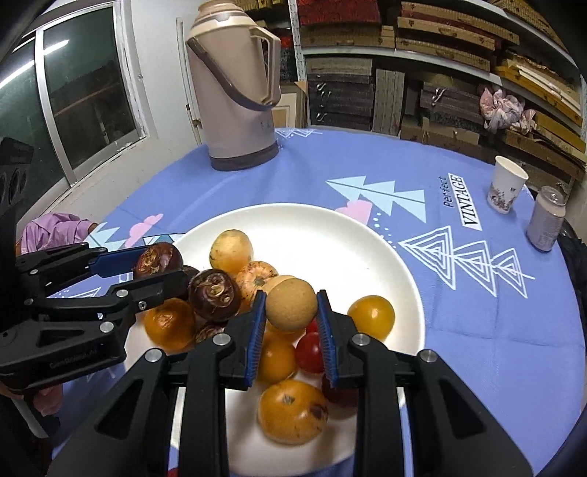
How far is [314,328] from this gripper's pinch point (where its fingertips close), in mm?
27

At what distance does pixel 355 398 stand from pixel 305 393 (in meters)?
0.030

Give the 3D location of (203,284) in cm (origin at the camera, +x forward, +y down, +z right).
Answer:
(15.6, 3.2, -6.4)

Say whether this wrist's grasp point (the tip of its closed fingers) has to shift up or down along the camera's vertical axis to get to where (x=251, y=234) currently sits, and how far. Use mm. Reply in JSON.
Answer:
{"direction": "up", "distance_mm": 44}

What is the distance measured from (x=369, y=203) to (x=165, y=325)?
11.34 inches

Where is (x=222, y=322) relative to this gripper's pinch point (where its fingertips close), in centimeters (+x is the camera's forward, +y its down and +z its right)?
(2.8, 2.4, -5.2)

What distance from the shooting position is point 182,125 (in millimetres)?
1223

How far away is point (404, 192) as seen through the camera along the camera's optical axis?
0.315 m

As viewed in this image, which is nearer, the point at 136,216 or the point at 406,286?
the point at 406,286

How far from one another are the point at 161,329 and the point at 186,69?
5.228 ft

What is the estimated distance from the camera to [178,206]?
1.171 ft

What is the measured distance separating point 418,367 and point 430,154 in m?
0.516

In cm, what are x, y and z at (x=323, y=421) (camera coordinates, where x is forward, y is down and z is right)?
(9.7, 10.2, 1.9)

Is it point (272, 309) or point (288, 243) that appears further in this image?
point (288, 243)

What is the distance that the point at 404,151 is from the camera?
1.410 feet

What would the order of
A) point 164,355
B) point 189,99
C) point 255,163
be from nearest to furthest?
point 164,355, point 255,163, point 189,99

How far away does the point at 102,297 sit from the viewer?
0.263 feet

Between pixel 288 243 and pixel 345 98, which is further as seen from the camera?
pixel 345 98

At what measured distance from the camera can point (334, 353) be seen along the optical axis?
0.075m

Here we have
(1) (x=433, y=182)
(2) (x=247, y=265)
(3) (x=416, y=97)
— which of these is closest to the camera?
(2) (x=247, y=265)

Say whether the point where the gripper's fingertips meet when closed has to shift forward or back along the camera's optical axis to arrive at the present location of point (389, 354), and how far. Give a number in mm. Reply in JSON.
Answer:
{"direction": "back", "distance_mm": 62}

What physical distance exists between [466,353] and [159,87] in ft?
5.335

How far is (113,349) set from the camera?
6.4cm

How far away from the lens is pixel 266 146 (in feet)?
1.419

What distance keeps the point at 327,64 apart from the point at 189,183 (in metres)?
1.120

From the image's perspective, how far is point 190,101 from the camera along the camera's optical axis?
1186 millimetres

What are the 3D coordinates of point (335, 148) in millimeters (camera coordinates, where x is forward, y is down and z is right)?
(450, -200, 99)
